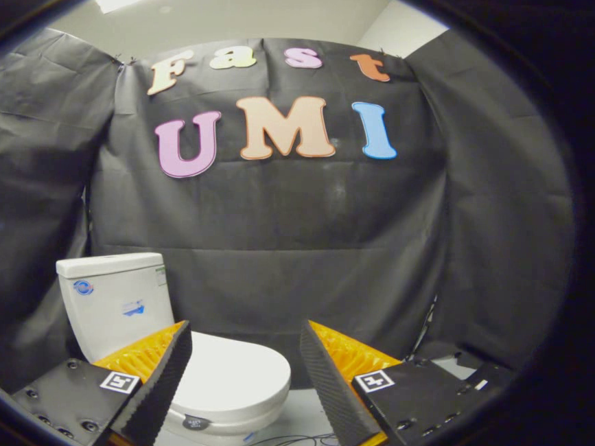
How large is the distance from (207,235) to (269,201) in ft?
0.873

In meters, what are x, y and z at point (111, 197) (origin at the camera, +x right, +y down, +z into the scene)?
(-0.822, -0.154, 0.755)

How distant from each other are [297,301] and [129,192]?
87.9 centimetres

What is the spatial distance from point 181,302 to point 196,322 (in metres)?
0.111

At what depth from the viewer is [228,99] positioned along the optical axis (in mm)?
760

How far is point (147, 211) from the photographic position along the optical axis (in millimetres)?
777

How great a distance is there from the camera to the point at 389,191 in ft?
2.713

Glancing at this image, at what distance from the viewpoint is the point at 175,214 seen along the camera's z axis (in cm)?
77.7

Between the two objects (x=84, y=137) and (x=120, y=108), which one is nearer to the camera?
(x=84, y=137)

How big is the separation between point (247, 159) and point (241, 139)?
0.314ft

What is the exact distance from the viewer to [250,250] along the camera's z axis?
77.0 centimetres

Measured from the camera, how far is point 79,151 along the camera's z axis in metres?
0.596

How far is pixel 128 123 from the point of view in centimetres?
76.7

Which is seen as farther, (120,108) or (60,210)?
(120,108)

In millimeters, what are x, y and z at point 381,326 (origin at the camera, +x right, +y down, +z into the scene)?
(354, 450, 762)

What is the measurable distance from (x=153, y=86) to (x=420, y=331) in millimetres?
1829

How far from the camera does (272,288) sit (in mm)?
767

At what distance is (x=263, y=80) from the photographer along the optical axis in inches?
30.34

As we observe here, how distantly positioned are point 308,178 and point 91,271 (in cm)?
74.1

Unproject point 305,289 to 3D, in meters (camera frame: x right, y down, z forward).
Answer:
(0.034, 0.274, 0.779)
